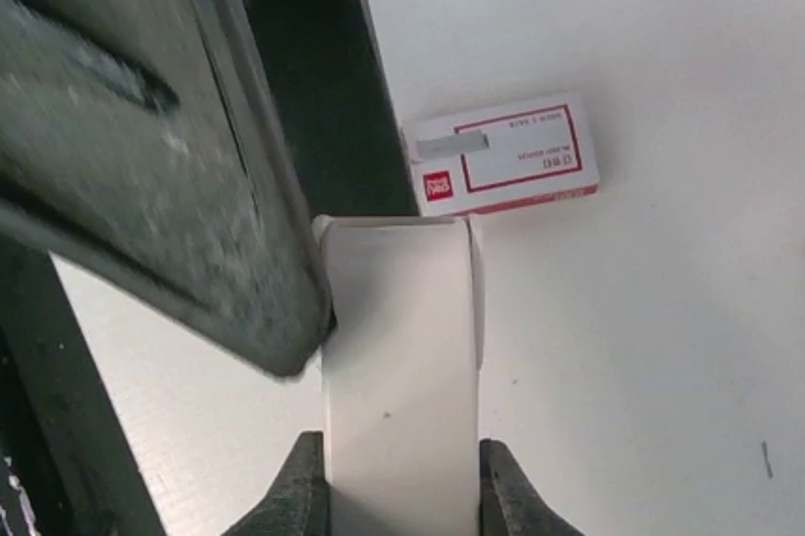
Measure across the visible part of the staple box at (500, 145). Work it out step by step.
Actual span ~ 3.8 cm
Edge pixels: (493, 107), (512, 207)
Apparent span = sqrt((512 - 493)**2 + (207 - 107)**2) = 102 px
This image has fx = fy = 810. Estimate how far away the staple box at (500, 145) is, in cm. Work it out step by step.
Distance from the camera = focal length * actual span / apparent span = 810 * 3.8 / 102 = 30.2 cm
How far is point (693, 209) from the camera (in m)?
0.30
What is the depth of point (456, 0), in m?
0.33
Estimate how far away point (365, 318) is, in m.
0.11
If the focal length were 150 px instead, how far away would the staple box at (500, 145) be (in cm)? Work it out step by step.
Distance from the camera = focal length * actual span / apparent span = 150 * 3.8 / 102 = 5.6 cm
